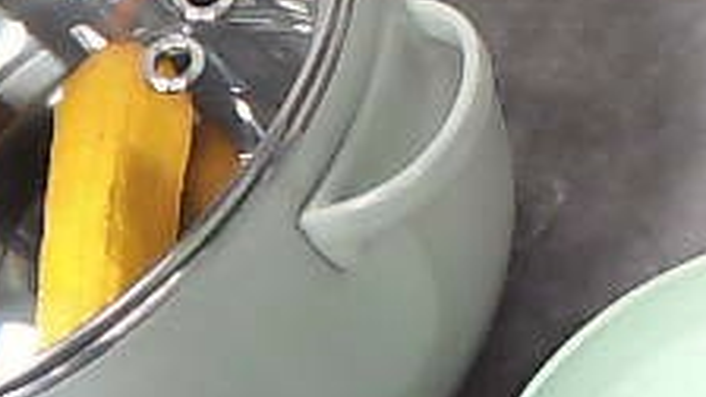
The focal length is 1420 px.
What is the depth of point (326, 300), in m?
0.37
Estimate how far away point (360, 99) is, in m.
0.36
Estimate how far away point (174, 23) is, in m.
0.47
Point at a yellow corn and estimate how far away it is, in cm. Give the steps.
Location: (118, 130)
Opposite edges: (49, 189), (177, 203)
Span in pixels = sqrt((177 - 49)^2 + (203 - 189)^2) = 129 px
True span: about 4.0 cm
Depth = focal length * true span / span in pixels = 1420 * 4.0 / 129 = 44.0 cm
